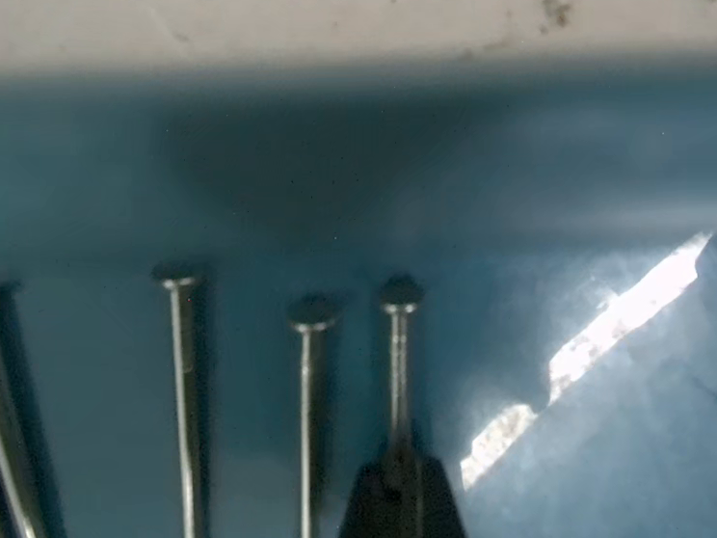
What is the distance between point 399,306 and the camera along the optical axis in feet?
0.300

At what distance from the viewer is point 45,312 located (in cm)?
9.4

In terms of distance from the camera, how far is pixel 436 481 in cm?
9.3

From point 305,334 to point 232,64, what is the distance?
36 millimetres

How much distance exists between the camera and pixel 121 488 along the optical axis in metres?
0.105

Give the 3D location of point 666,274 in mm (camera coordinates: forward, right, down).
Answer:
(90, 43, 0)

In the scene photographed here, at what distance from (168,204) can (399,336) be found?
0.036 meters

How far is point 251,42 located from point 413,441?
0.059 m

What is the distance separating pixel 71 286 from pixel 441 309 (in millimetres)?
51

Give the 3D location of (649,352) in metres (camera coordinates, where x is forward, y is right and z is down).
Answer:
(0.095, 0.042, 0.011)

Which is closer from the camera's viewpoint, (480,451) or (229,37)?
(229,37)

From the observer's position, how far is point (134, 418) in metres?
0.100

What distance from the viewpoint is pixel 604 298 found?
3.61 inches

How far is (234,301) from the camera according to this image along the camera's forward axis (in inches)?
3.67

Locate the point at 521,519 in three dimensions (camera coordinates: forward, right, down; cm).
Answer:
(10.7, 2.6, 3.5)

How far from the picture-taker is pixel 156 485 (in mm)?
105

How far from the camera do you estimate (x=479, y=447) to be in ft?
0.337

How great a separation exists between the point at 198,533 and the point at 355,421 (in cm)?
2.9

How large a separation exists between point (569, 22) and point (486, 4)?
0.037 feet

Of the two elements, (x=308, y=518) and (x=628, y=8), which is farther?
(x=308, y=518)
